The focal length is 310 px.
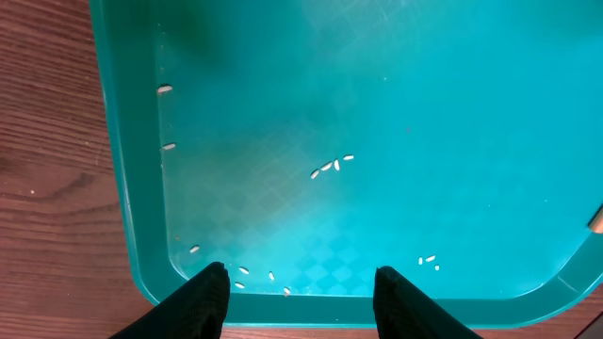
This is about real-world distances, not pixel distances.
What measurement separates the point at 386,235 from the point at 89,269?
0.601 feet

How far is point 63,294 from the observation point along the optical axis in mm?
193

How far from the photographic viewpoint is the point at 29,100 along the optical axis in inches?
5.20

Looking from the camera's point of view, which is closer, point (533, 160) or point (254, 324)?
point (533, 160)

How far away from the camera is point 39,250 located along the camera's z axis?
0.174m

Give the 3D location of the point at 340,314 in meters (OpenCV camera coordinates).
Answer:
(0.026, 0.098, 0.207)

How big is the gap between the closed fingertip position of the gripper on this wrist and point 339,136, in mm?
77

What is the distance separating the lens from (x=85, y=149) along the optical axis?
0.478 feet

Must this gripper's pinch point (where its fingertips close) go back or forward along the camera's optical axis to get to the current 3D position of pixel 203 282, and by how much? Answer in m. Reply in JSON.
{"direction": "back", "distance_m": 0.018}

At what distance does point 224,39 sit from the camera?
0.124 metres

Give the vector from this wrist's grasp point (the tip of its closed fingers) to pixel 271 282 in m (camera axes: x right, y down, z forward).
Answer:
(-0.019, 0.039, 0.103)

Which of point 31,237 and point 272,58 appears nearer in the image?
point 272,58

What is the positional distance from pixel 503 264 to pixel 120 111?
248 mm

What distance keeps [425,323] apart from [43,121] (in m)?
0.170

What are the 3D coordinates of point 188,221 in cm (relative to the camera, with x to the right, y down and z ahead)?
(-6.3, 2.8, 16.8)

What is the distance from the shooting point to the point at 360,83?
138 millimetres

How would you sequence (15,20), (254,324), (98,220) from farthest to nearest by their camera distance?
(254,324) → (98,220) → (15,20)

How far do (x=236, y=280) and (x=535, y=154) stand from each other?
0.189 m

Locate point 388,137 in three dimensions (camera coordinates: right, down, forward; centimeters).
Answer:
(4.3, -1.7, 15.3)

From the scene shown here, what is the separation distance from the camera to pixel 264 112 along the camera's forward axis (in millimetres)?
141

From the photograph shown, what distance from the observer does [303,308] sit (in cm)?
20.4

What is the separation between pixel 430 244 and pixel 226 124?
14.4 cm

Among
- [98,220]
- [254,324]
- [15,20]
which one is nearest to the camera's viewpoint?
[15,20]

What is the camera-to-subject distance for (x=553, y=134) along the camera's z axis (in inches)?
6.31

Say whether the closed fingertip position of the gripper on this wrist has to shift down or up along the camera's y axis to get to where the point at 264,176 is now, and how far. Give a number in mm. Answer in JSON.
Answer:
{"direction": "up", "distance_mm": 30}

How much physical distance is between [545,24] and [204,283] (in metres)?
0.168

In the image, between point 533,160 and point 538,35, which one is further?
point 533,160
